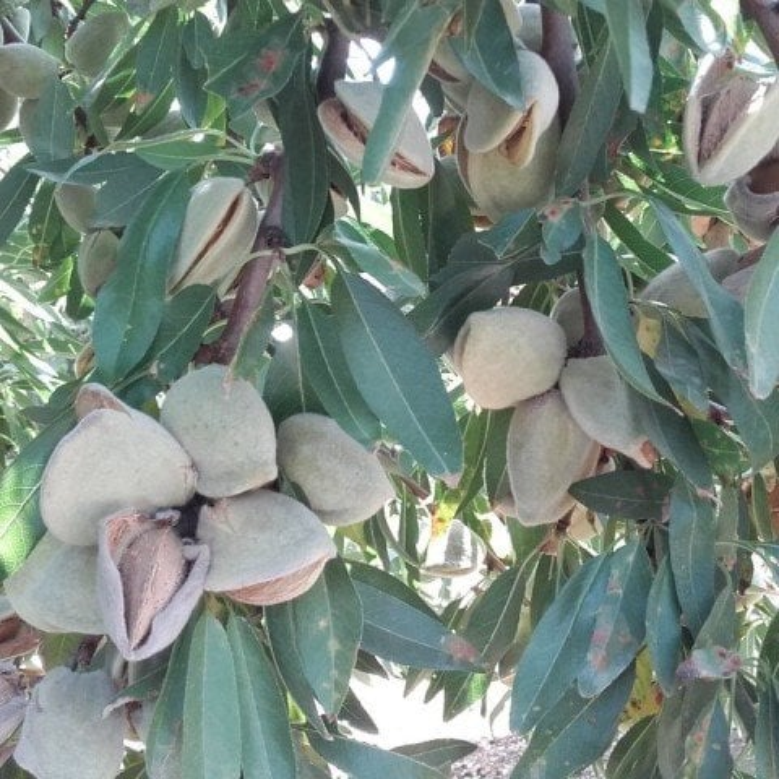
Q1. i wonder if the thin twig at pixel [253, 268] is wider than 0.7 in
Reply YES or NO.
A1. NO.

Q2. How much distance separates the camera from the cracked almond husk at pixel [112, 473]? Use inches. Round it.
A2. 16 in.

